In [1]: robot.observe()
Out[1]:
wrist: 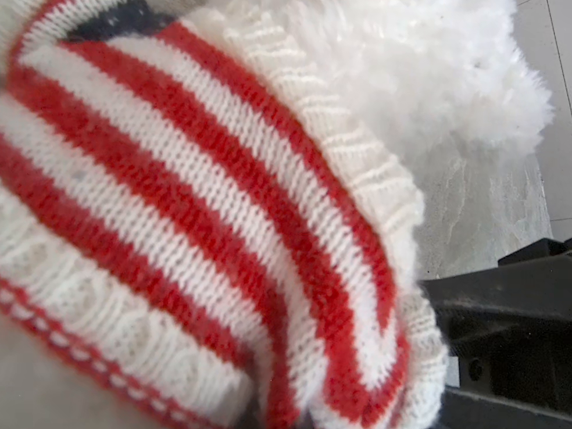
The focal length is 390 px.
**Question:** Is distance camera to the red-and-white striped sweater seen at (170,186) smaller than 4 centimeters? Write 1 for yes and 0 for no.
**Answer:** 0

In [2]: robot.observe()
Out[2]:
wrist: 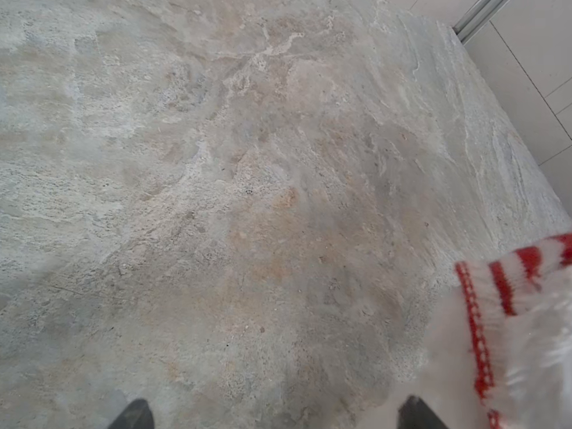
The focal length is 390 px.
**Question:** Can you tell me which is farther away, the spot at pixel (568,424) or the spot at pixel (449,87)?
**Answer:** It would be the spot at pixel (449,87).

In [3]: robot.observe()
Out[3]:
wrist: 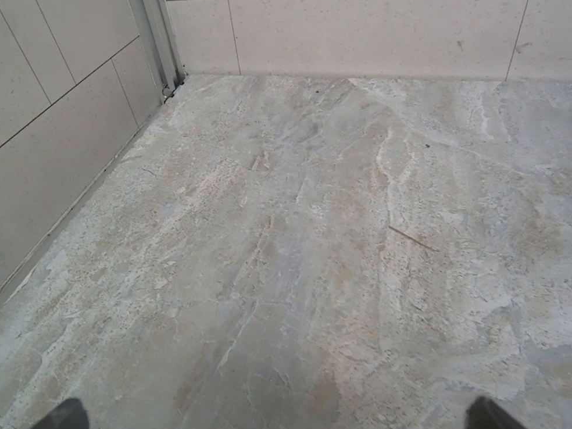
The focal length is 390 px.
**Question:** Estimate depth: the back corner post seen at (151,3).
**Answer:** I'd estimate 44.2 centimeters.

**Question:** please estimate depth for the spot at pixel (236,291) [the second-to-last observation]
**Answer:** I'd estimate 28.5 centimeters.

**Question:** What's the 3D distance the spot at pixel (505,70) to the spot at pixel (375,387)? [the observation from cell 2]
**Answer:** 72.5 centimeters or so.

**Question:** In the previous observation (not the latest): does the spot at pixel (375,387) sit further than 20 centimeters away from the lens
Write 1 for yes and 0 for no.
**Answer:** 1

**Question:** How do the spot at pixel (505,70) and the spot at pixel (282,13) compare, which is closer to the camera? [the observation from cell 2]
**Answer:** It's the spot at pixel (282,13).

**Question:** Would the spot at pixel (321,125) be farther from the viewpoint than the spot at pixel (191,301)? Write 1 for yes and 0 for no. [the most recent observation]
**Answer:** 1

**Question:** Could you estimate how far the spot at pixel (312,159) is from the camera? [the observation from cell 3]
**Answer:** Around 33.6 centimeters.

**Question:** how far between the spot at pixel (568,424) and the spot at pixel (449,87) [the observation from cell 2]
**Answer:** ~62.9 centimeters

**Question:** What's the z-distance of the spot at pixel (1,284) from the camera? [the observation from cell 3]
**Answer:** It's about 33.2 centimeters away.

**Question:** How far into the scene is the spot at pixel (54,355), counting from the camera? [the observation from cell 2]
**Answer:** Approximately 21.3 centimeters.

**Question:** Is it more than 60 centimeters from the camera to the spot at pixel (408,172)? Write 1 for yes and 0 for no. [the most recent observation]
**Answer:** 0

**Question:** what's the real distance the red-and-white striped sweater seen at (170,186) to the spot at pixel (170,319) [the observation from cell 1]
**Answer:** Roughly 2.5 centimeters in a straight line.

